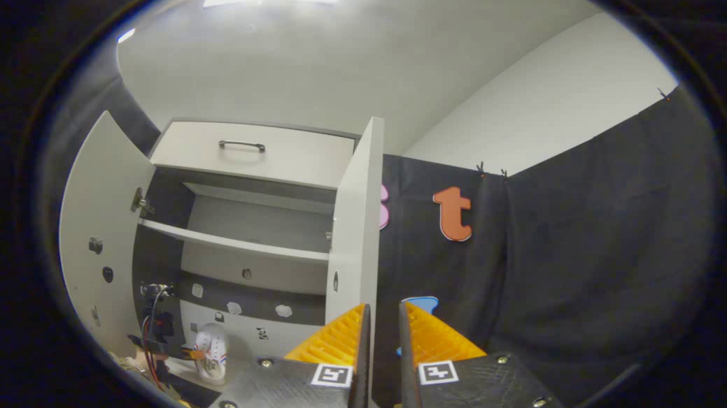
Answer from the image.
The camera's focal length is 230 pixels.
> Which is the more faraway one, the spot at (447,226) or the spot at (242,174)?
the spot at (447,226)
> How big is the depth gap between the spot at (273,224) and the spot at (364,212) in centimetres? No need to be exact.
~46 cm
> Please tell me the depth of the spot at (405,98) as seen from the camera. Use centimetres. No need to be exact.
~168 cm
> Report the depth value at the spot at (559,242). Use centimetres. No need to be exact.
~59 cm
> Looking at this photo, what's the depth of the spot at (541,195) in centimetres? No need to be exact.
~73 cm
